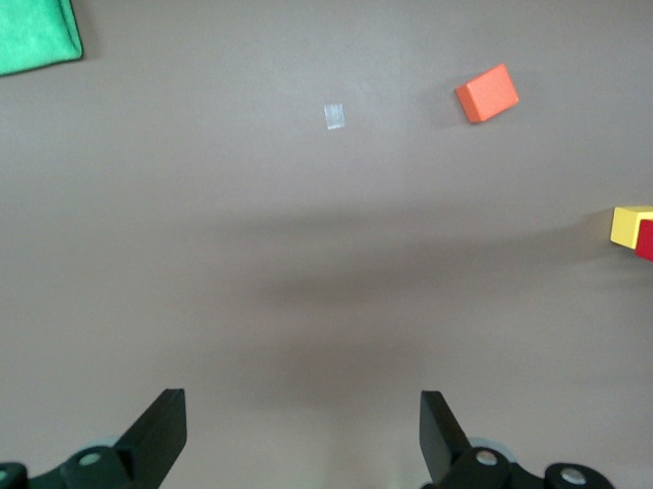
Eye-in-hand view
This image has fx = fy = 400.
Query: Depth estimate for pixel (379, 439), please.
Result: 67.4 cm
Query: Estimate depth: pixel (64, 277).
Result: 60.7 cm
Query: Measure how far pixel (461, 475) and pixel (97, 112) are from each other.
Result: 60.5 cm
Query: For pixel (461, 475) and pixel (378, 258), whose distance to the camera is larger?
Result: Pixel (378, 258)
